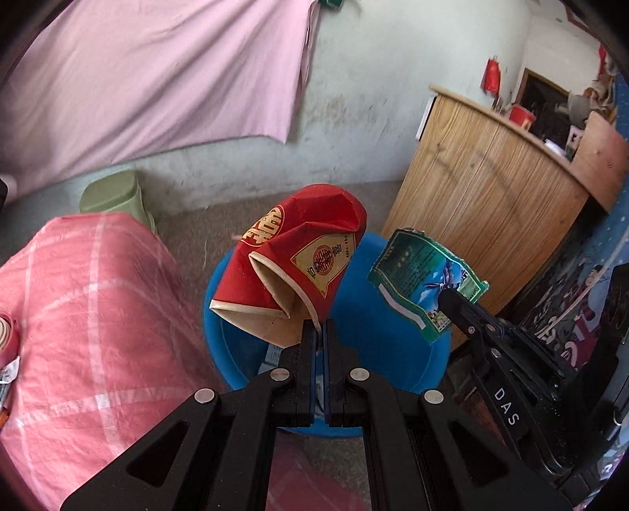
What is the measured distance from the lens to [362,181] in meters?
1.544

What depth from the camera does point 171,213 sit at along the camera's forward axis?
0.963m

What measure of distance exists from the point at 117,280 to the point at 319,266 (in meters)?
0.187

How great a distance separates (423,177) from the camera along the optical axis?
508mm

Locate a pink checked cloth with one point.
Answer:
[90, 314]

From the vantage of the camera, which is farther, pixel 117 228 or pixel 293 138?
pixel 293 138

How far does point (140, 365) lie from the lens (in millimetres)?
125

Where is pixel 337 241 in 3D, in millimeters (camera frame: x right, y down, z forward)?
(11, -11, 119)

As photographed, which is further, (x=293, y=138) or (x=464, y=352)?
(x=293, y=138)

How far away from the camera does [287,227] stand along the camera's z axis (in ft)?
0.369

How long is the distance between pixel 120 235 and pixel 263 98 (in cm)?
87.1

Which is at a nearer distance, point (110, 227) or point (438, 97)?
point (110, 227)

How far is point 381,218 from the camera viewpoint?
52.18 inches

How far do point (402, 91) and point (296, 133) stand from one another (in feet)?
2.472

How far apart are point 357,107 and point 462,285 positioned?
50.28 inches

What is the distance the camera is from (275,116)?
854 millimetres

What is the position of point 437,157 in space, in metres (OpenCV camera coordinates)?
(0.276, -0.243, 0.456)

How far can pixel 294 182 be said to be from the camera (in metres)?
1.254
